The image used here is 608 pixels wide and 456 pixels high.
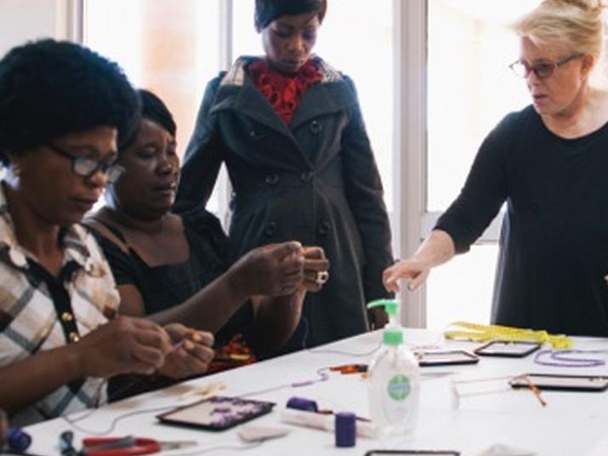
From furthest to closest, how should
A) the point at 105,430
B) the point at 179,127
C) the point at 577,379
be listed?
the point at 179,127
the point at 577,379
the point at 105,430

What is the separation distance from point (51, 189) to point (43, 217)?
0.06m

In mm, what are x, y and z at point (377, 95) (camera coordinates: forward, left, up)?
(4487, -352, 625)

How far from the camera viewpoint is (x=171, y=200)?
2316 mm

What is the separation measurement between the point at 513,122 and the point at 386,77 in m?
1.80

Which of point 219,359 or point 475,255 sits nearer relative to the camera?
point 219,359

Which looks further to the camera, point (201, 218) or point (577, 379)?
point (201, 218)

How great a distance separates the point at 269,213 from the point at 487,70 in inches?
76.0

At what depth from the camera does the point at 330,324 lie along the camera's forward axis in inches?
107

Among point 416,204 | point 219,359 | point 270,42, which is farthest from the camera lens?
point 416,204

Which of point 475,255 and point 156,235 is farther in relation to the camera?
point 475,255

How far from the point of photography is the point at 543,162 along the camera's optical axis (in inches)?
103

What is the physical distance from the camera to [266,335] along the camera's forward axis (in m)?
2.40

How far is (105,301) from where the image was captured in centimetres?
188

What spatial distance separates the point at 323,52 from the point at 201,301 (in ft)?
9.04

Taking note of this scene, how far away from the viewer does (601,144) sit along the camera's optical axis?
257 cm

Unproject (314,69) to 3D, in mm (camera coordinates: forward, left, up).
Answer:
(2784, -32, 462)

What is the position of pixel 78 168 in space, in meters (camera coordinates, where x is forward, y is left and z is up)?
(1.72, 0.40, 0.11)

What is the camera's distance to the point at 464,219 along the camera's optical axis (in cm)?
276

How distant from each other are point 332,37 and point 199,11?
830 mm

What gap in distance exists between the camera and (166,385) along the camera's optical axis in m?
2.06

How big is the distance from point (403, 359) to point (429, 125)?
9.89 feet

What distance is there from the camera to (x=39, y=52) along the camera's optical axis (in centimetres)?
180
